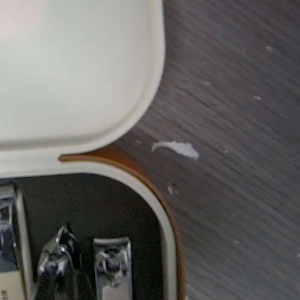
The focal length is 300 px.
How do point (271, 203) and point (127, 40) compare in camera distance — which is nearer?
point (127, 40)

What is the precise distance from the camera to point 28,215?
0.09m

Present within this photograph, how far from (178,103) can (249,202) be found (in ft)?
0.14

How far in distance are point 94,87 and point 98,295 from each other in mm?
61

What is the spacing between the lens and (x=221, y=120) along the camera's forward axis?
0.364 ft

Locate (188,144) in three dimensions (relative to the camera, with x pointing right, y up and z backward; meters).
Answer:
(0.012, 0.002, -0.111)

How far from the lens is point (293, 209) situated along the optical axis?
124 millimetres

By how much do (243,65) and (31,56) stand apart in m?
0.07

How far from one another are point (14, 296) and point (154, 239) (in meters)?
0.05

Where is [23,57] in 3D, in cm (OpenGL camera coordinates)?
(-4.1, 2.8, -8.9)

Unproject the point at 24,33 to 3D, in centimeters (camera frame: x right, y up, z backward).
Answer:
(-4.0, 3.5, -8.8)

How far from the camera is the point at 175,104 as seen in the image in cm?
10.6

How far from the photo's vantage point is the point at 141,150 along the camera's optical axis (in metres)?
0.11

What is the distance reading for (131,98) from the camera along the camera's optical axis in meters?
0.10

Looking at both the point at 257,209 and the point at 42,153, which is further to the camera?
the point at 257,209

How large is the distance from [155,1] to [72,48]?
0.03m

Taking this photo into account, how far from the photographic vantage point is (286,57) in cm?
10.9

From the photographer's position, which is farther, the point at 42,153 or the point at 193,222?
the point at 193,222

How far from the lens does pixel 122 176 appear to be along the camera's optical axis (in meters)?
0.09

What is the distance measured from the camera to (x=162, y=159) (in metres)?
0.11
